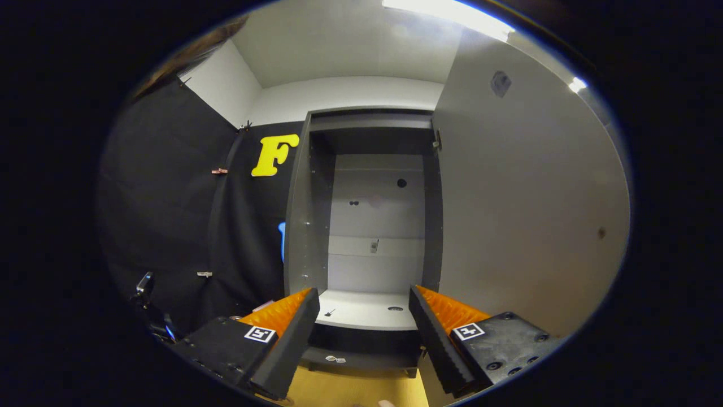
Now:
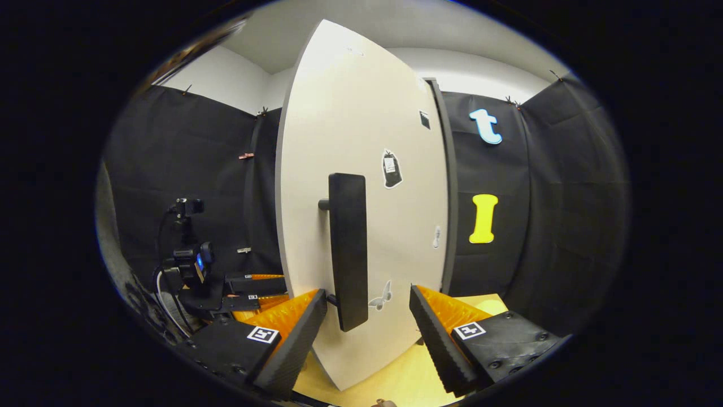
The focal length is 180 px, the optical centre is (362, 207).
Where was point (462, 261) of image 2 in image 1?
hidden
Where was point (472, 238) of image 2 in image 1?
hidden
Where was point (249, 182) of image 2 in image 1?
[218, 200]
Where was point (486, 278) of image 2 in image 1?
hidden
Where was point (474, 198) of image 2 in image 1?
hidden
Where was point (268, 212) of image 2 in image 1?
[233, 238]
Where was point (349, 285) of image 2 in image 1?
moved
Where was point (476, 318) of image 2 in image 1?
on the gripper
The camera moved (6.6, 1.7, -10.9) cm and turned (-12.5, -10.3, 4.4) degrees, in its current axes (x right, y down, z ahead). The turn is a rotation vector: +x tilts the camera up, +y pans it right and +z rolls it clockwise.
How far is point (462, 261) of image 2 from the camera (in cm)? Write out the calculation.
In image 1: hidden, so can't triangulate
Depth by eye: about 85.0 cm
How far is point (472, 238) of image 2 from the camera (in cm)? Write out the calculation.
In image 1: hidden, so can't triangulate
Depth by eye: about 82.0 cm
